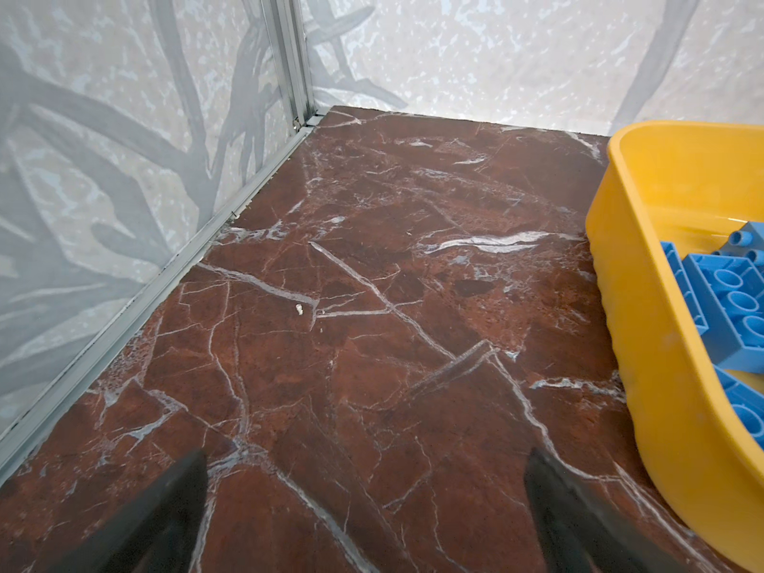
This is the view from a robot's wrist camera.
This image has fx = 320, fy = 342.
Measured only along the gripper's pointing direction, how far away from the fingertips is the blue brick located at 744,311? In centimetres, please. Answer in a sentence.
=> The blue brick located at 744,311 is 8.5 centimeters ahead.
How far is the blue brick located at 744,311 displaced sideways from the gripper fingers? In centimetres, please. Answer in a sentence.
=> It comes to 20.6 centimeters to the right.
